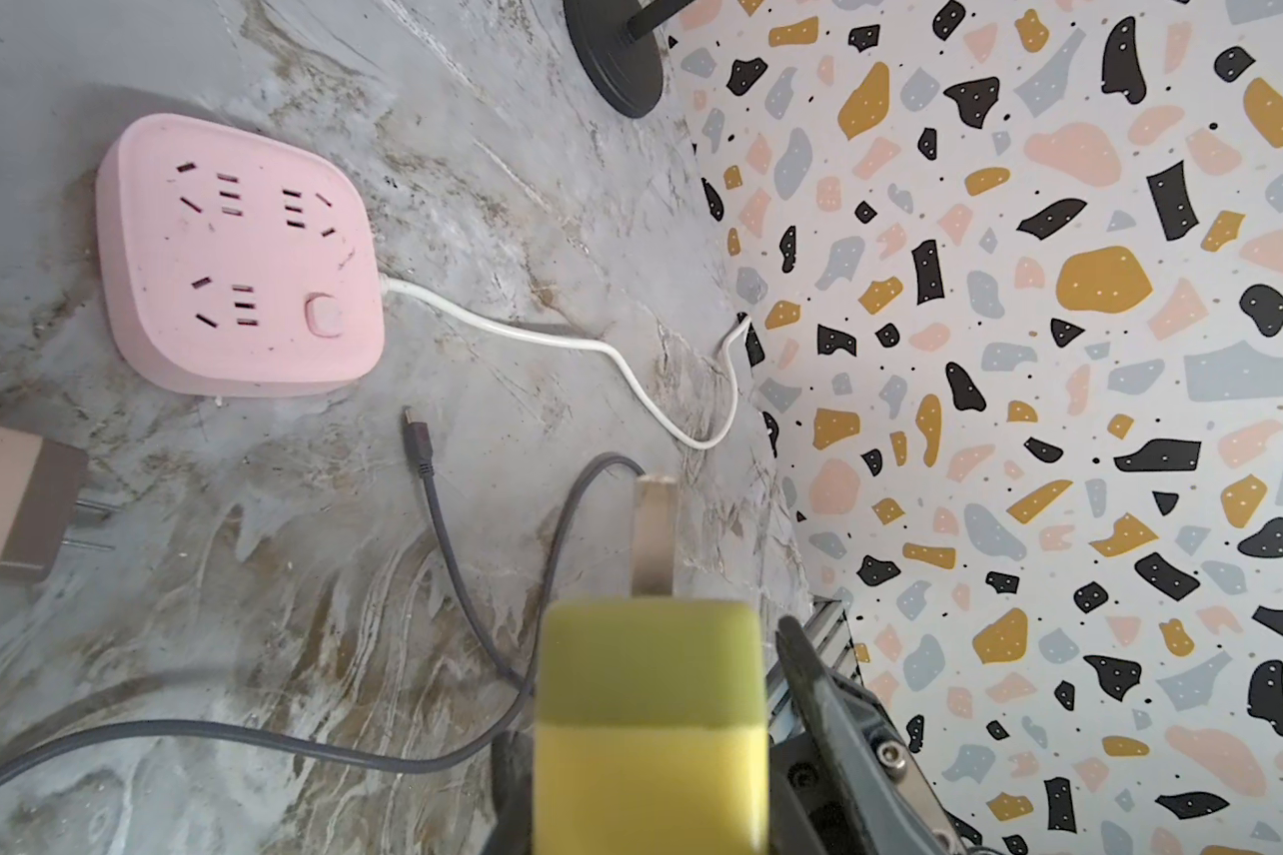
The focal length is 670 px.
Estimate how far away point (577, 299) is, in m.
0.467
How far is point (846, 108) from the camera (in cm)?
62.6
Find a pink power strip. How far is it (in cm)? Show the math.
Pixel: (236, 235)
Opposite edges: (229, 128), (249, 396)
Size in pixels = √((249 − 229)² + (396 − 128)²) = 269 px
Actual size ≈ 10.0 cm
Distance from the camera = focal length × actual size ÷ size in pixels = 670 × 10.0 ÷ 269 = 24.9 cm
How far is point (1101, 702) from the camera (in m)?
0.611
